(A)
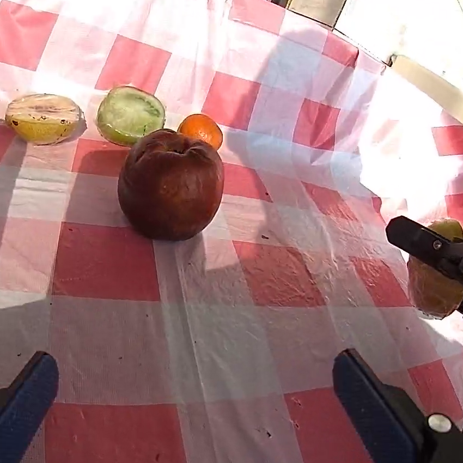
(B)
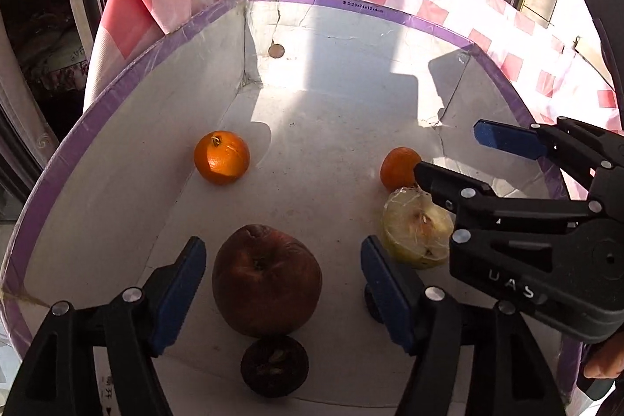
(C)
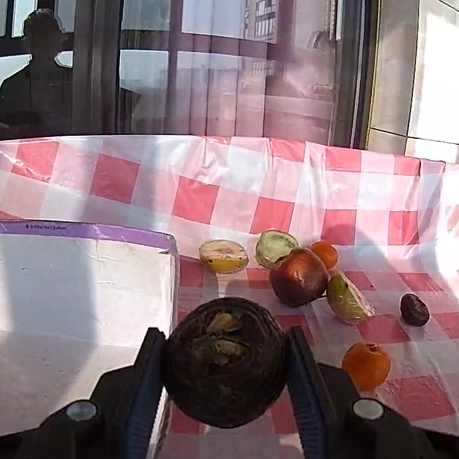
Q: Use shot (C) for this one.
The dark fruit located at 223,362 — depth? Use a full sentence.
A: From the lens, the dark fruit located at 223,362 is about 10.5 cm away.
